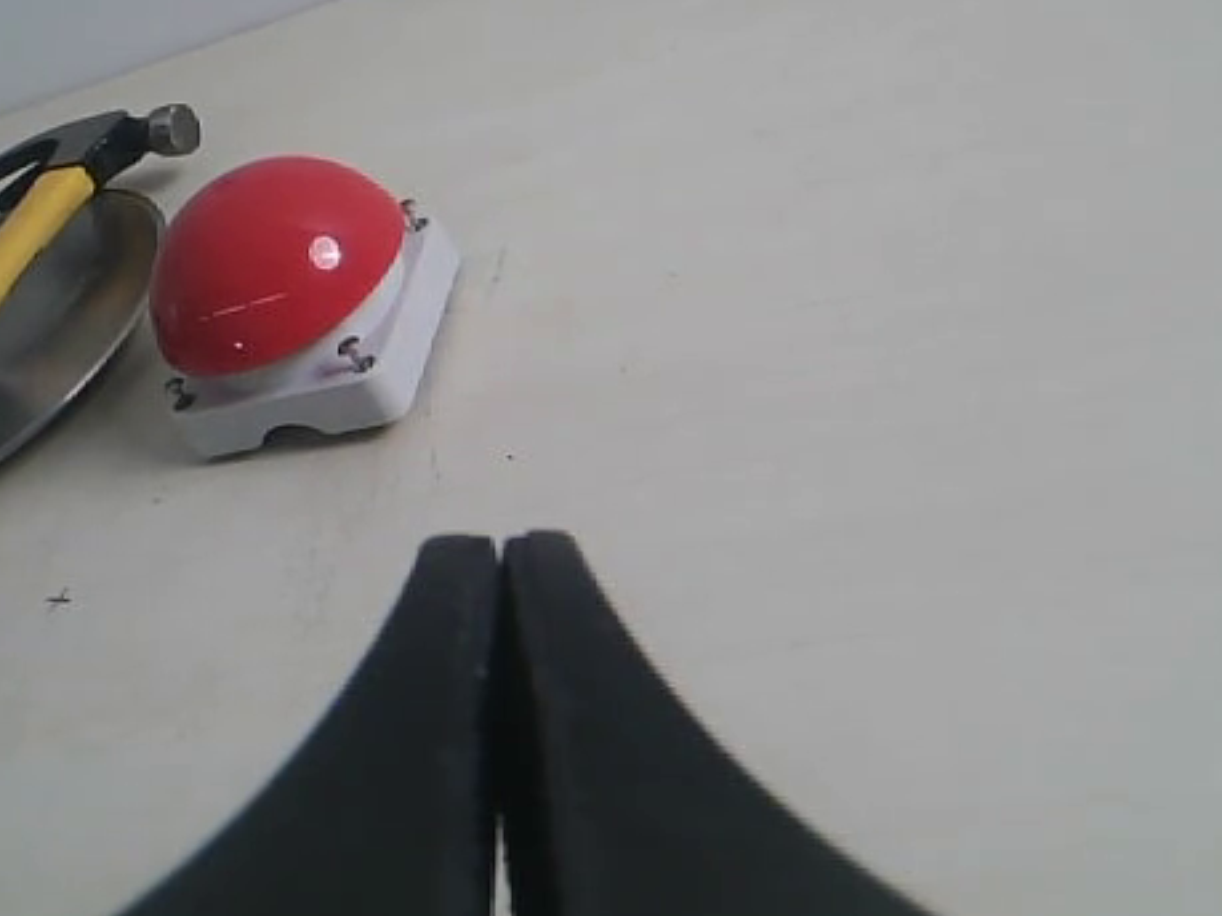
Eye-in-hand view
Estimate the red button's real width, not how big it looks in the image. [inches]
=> Roughly 3.5 in.
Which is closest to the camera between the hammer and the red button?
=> Pretty sure it's the red button.
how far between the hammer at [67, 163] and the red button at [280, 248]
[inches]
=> They're about 8.2 in apart.
